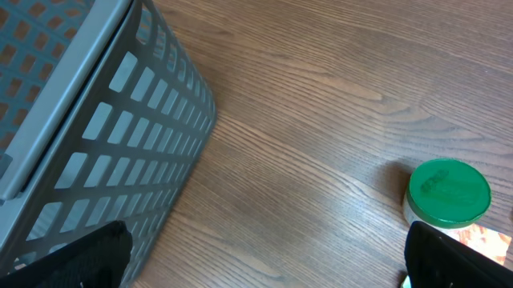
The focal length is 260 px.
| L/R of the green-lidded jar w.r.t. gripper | Right. |
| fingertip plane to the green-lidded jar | 5.1 in. |
